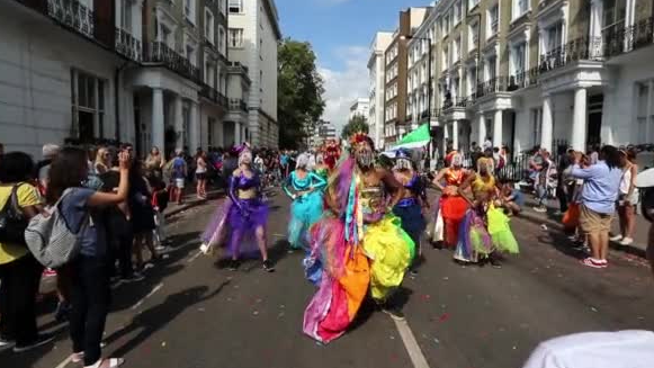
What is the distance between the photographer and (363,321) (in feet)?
16.4

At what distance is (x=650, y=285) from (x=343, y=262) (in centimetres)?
466

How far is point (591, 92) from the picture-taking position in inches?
735

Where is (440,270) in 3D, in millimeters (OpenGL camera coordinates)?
(1686, -1285, -7240)

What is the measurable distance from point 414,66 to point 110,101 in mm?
38271

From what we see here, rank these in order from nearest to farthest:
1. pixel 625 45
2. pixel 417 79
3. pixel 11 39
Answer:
pixel 11 39, pixel 625 45, pixel 417 79

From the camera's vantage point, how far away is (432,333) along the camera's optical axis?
470 centimetres

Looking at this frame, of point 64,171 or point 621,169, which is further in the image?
point 621,169

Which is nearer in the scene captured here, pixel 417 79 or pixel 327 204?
pixel 327 204

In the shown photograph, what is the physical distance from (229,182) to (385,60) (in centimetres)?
6639

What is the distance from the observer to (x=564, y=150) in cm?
1982

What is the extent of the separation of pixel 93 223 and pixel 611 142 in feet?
58.4

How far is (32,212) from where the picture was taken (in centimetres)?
437

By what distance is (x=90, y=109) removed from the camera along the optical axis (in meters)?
17.5

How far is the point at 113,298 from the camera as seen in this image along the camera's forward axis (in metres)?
5.87

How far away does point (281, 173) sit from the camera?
28.8 metres

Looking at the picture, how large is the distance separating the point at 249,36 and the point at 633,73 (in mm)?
34879

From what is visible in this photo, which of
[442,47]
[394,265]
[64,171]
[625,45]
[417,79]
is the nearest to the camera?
[64,171]

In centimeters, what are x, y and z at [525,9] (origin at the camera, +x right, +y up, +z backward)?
(995, 877, -2442)

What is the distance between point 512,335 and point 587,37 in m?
17.5

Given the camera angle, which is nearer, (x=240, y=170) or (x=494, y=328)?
(x=494, y=328)

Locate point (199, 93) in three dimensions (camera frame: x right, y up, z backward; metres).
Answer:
(-7.55, 5.35, -29.03)

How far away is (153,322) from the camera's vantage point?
16.6 ft
